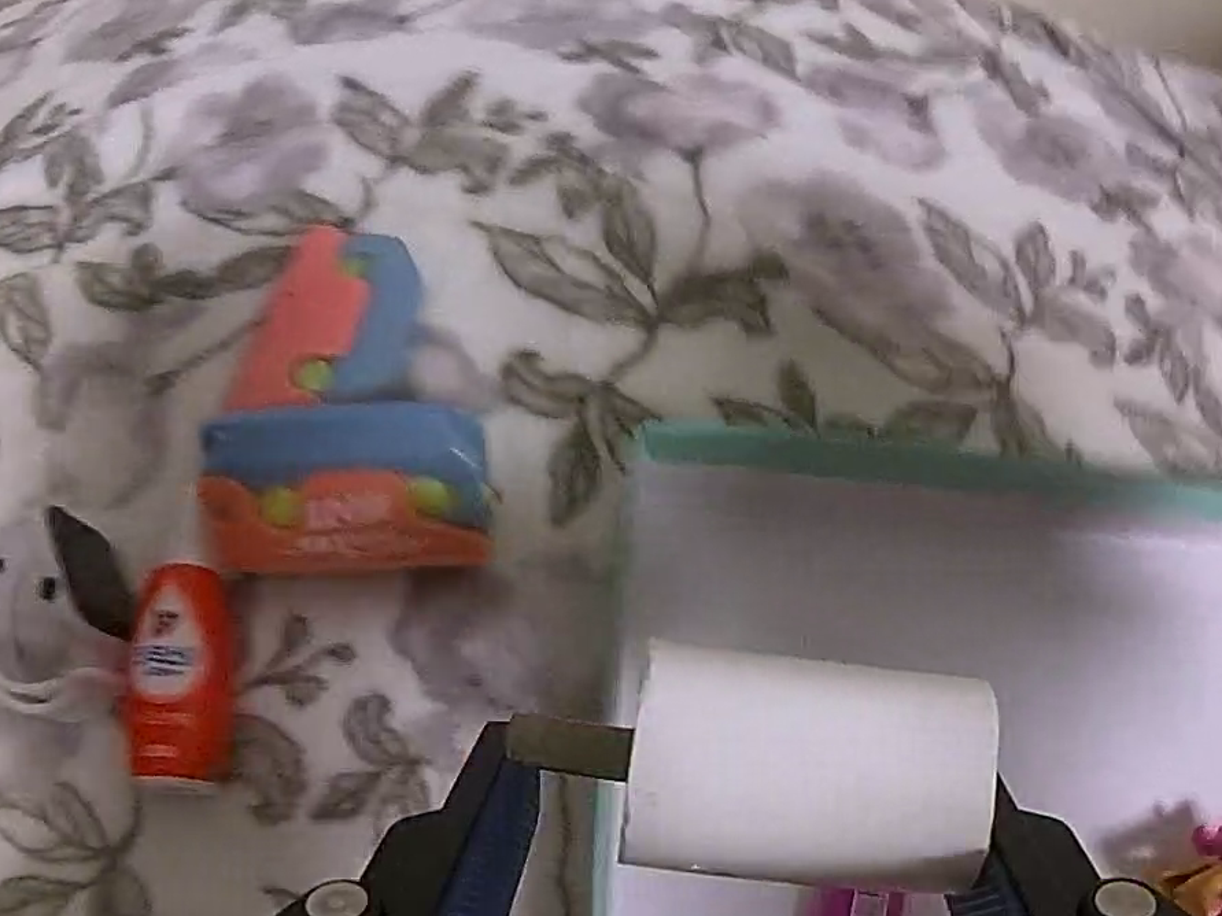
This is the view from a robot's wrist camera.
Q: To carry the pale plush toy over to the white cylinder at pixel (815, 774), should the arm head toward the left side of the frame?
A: No
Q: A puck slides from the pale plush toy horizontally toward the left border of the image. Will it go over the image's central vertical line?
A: No
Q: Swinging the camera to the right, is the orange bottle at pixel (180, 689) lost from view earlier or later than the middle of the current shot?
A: Earlier
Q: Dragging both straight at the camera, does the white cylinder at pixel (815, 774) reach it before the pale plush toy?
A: Yes
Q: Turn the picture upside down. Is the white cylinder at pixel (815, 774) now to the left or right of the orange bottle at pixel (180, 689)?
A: Left
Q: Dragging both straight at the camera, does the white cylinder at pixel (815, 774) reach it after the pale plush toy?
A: No
